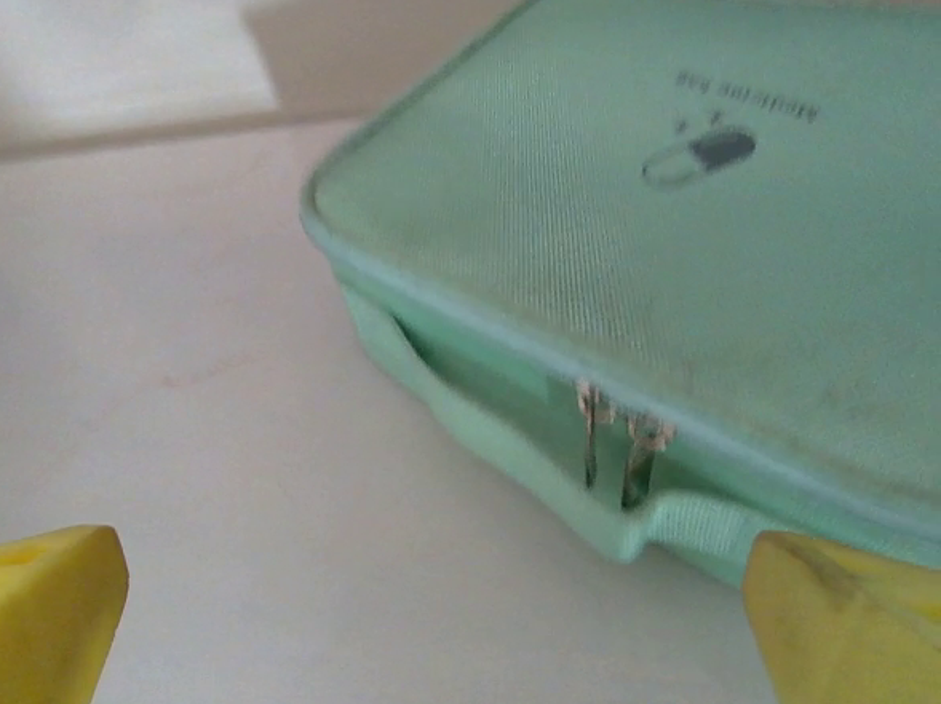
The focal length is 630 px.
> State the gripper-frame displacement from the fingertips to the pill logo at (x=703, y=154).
It's 0.091 m right, 0.032 m up and 0.148 m forward.
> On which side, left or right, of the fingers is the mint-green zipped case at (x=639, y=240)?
For the mint-green zipped case at (x=639, y=240), it's right.
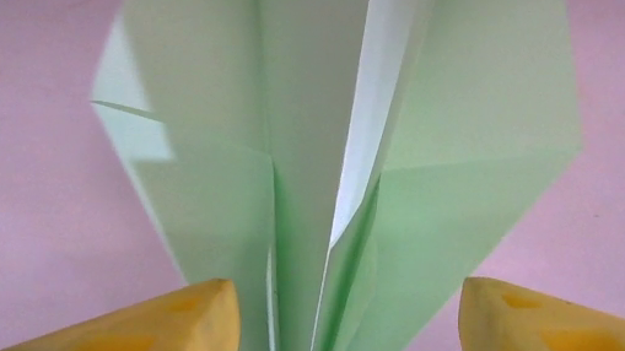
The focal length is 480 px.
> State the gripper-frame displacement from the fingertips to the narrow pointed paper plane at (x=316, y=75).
It's 0.009 m left, 0.025 m up and 0.058 m forward.
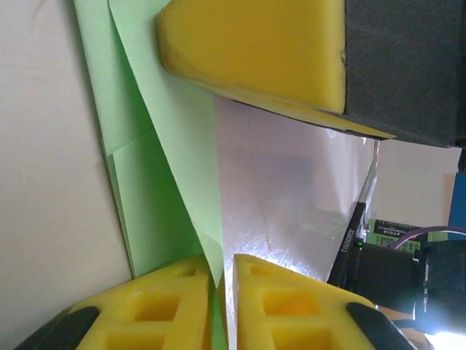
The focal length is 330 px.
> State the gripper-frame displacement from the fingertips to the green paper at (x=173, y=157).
It's 0.012 m left, 0.035 m up and 0.003 m forward.
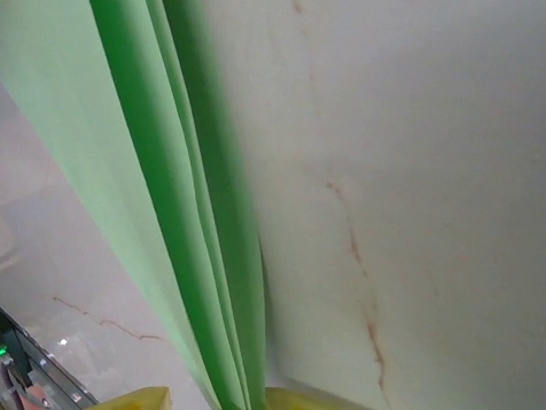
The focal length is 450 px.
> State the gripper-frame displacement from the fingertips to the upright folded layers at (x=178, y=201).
It's 0.007 m left, 0.042 m up and 0.011 m forward.
